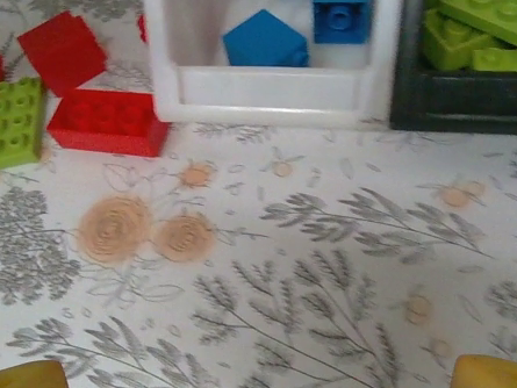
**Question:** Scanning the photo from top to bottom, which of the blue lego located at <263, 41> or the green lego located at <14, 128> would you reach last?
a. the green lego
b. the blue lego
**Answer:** a. the green lego

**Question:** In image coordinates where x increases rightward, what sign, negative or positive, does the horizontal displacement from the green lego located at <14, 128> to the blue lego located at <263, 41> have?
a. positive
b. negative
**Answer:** a. positive

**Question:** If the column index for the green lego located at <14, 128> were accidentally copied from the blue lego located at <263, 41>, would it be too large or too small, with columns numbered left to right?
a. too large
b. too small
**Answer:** a. too large

